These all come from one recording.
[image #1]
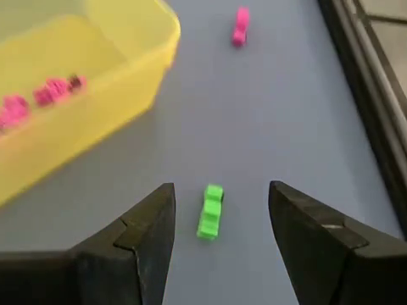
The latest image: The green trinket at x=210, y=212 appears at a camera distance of 0.17 m.
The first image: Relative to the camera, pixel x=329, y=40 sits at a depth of 0.28 m.
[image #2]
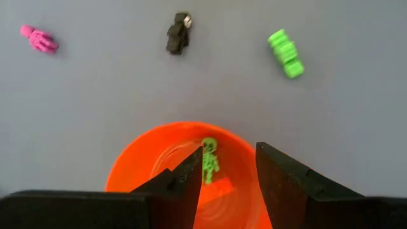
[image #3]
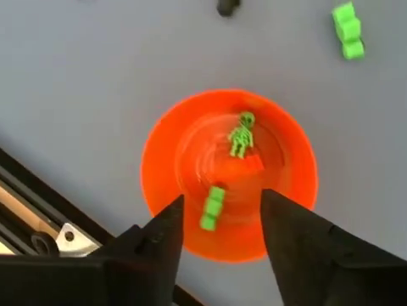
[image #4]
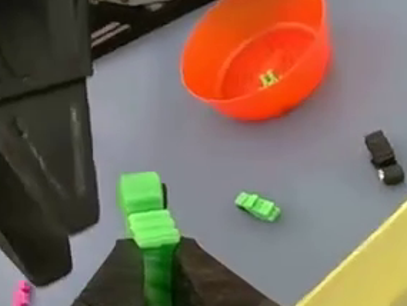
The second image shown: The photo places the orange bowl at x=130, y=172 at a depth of 0.15 m.
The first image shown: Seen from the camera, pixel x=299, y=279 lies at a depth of 0.08 m.
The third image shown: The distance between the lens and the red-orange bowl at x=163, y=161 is 0.22 m.
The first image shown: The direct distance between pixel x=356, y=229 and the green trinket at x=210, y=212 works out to 0.10 m.
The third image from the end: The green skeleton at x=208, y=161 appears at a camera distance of 0.16 m.
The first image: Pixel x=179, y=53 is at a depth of 0.23 m.
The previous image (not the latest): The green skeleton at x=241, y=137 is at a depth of 0.21 m.
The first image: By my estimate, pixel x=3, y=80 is 0.18 m from the camera.
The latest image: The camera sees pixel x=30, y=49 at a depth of 0.10 m.
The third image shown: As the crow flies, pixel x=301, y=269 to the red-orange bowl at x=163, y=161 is 0.16 m.
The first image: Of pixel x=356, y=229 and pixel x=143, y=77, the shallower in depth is pixel x=356, y=229.
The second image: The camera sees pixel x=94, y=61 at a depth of 0.19 m.
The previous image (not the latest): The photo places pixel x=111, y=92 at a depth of 0.24 m.
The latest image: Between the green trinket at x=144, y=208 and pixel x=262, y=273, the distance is 0.23 m.
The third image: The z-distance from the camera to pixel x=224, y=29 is 0.21 m.
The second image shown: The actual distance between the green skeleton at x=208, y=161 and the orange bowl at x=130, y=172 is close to 0.06 m.
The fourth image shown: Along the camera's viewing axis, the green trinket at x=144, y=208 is 0.11 m out.
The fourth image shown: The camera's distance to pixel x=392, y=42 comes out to 0.36 m.
